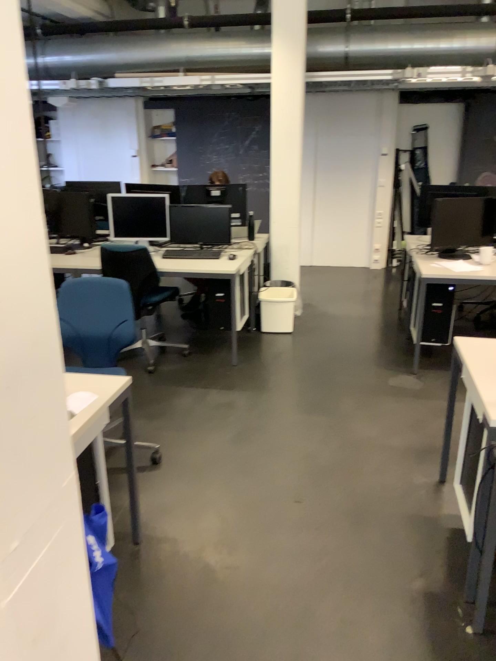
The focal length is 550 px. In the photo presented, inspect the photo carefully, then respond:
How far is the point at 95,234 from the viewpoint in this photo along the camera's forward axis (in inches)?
178

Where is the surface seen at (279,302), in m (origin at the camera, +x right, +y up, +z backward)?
(0.28, 0.18, -4.75)

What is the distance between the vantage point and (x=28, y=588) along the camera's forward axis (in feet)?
3.54

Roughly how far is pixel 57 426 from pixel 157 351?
2971 mm

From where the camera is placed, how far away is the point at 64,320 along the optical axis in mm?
2820

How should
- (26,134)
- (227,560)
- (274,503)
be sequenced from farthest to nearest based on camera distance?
(274,503) > (227,560) > (26,134)

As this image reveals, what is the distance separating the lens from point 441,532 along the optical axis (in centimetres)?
231

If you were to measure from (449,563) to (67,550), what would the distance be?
154 cm

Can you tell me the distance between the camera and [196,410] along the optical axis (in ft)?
11.1

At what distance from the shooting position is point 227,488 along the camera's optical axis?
8.58ft

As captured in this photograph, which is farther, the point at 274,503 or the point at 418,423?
the point at 418,423

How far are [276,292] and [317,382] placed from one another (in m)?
1.25

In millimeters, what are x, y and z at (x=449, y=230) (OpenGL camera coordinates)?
(1572, 725, -4262)

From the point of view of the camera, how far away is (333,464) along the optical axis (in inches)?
110

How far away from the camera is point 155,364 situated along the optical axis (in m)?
4.01

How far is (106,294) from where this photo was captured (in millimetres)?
2826

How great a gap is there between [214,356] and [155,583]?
2.30 m

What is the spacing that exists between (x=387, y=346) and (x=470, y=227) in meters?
1.16

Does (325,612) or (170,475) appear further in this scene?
(170,475)

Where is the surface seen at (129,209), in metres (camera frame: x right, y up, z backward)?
(-0.95, 0.92, -4.42)

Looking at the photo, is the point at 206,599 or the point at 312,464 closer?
the point at 206,599

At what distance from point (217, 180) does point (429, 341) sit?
2.16 metres

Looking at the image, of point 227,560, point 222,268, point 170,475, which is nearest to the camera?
point 227,560
